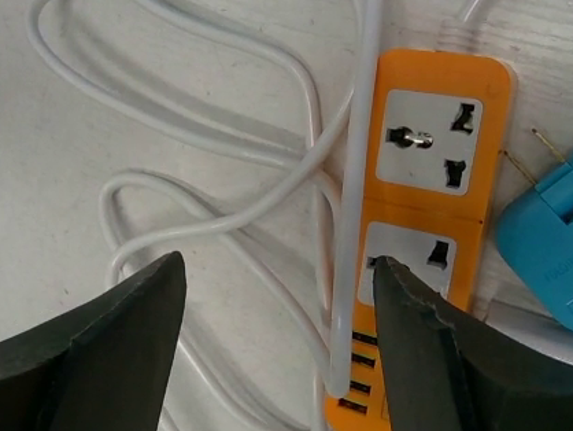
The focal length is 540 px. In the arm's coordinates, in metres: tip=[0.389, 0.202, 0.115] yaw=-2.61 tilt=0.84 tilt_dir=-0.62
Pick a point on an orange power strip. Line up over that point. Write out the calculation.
Orange power strip: at (442, 105)
Spot straight below the gripper: (337, 238)
Offset right in the picture ≈ 0.031 m
Offset up in the picture ≈ 0.047 m
Picture right, in the arm's axes = (cos(yaw), sin(yaw)) = (cos(-2.61), sin(-2.61)) = (-0.862, -0.507)
Picture up, in the arm's axes = (-sin(yaw), cos(yaw)) = (0.507, -0.862)
Move = offset right × picture right + offset up × picture up = 0.031 × (-0.862, -0.507) + 0.047 × (0.507, -0.862) = (-0.003, -0.056) m
Goal = tip + move = (0.389, 0.202) + (-0.003, -0.056) = (0.386, 0.146) m
Length of the move = √((-0.003)² + (-0.056)²) = 0.056 m
Lined up before the move (within 0.02 m)? 0.056 ≥ 0.02, so no
